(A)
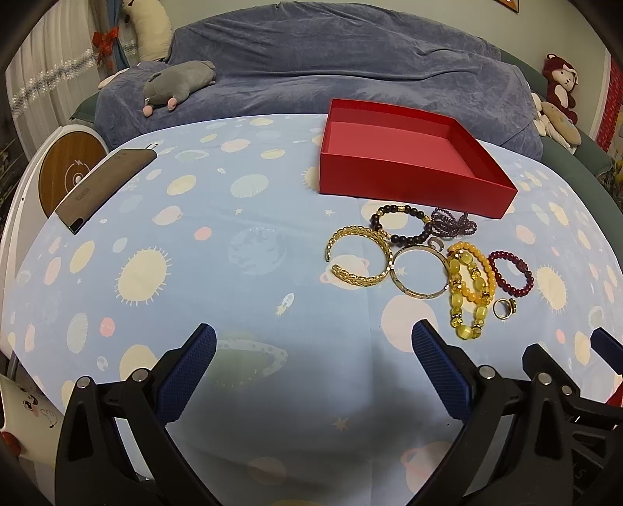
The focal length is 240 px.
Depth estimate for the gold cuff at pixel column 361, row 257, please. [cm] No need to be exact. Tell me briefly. 20 centimetres.
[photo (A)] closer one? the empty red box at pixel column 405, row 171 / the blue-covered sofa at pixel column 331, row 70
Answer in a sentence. The empty red box is the nearer one.
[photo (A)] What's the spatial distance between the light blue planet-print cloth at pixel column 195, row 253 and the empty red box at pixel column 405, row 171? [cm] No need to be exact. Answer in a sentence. They're about 22 centimetres apart.
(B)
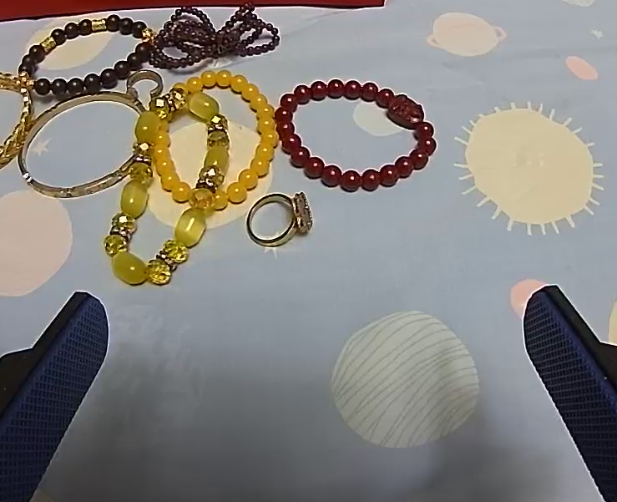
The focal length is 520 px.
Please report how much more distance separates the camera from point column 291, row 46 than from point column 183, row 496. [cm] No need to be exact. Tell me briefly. 9 centimetres.
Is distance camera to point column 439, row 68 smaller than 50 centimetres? yes
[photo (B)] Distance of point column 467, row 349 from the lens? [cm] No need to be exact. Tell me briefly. Approximately 17 centimetres.
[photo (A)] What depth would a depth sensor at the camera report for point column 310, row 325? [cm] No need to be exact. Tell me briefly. Depth: 17 centimetres.
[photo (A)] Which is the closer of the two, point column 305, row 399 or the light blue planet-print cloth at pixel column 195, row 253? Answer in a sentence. Point column 305, row 399 sits closer.
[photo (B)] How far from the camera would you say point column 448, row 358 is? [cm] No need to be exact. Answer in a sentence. Point column 448, row 358 sits about 17 centimetres away.
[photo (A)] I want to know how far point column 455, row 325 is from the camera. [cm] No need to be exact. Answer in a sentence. I'd estimate 16 centimetres.
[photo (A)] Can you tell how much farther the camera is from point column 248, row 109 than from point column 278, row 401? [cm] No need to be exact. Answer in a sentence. The gap is 63 centimetres.
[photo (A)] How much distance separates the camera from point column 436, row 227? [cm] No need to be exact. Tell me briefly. Approximately 23 centimetres.
